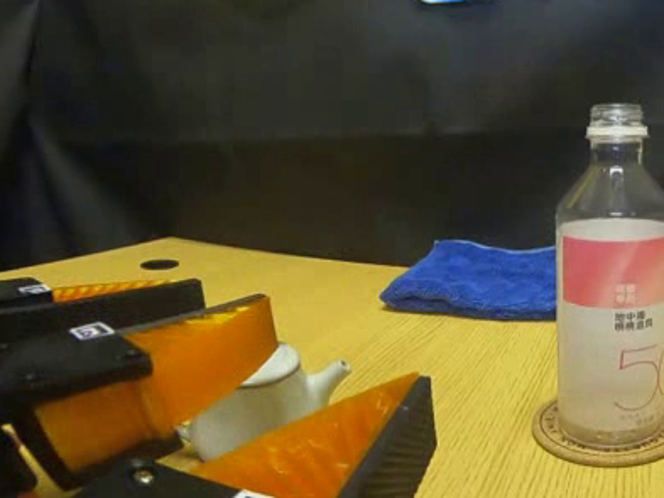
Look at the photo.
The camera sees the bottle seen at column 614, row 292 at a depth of 22 cm.
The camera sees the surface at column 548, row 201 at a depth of 59 cm.
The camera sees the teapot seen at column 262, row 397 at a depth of 24 cm.
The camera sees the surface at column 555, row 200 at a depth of 59 cm.
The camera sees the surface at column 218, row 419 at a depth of 25 cm.
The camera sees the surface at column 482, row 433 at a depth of 30 cm.
